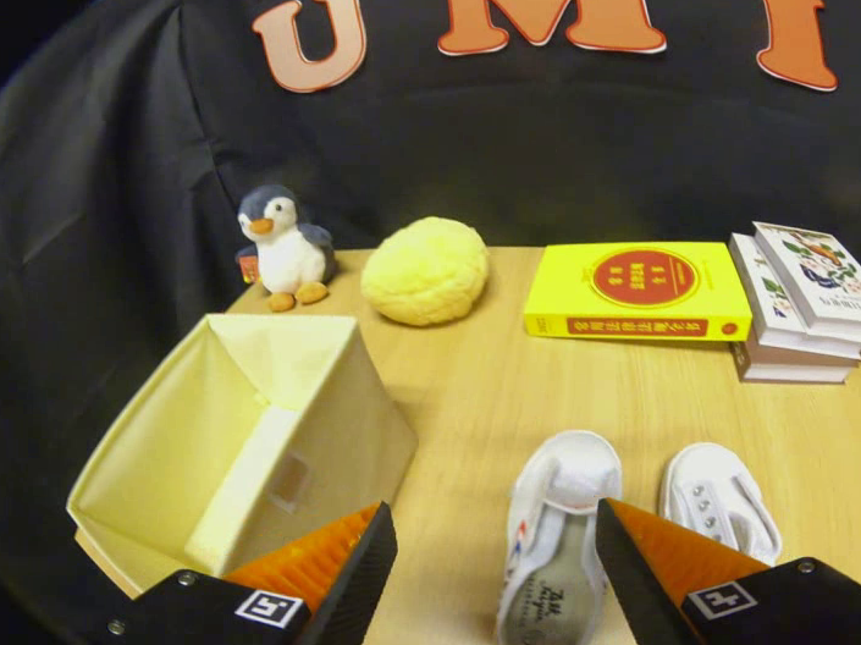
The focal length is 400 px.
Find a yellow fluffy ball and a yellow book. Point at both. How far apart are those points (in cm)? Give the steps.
Yellow fluffy ball: at (426, 271), depth ≈ 45.3 cm
Yellow book: at (635, 292), depth ≈ 43.9 cm
Offset in the image plane ≈ 24.3 cm
Depth offset = 45.3 − 43.9 = 1.4 cm
Distance = √(offset in the image plane² + depth offset²) = √(24.3² + 1.4²) = 24.3 cm
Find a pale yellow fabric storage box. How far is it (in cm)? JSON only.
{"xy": [246, 447], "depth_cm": 38.4}
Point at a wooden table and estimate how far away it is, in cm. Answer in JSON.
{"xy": [478, 404], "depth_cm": 41.1}
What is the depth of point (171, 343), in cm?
90.2
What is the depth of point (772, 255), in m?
0.43
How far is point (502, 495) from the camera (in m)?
0.33
